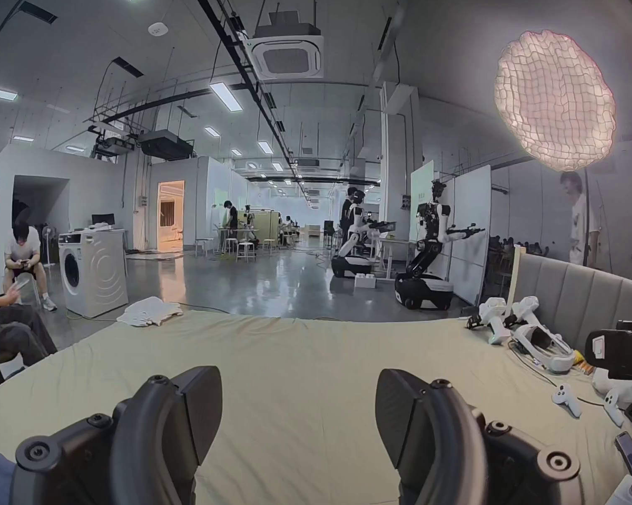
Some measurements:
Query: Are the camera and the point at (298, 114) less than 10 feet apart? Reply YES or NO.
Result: NO
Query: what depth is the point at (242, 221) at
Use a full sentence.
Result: From the viewpoint of this photo, the point at (242, 221) is 20.8 feet away.
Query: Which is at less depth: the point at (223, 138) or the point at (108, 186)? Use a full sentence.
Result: Checking the point at (223, 138) against the point at (108, 186), the one with less depth is the point at (108, 186).
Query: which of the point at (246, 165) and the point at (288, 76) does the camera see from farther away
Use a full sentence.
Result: Between the point at (246, 165) and the point at (288, 76), the greater distance from the camera belongs to the point at (246, 165).
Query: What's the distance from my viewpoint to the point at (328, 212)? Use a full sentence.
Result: The distance from the camera to the point at (328, 212) is 22.9 feet.
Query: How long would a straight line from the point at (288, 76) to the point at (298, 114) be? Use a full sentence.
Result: The actual distance between the point at (288, 76) and the point at (298, 114) is close to 12.4 feet.
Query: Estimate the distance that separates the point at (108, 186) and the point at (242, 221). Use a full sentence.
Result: The distance from the point at (108, 186) to the point at (242, 221) is 14.1 feet.
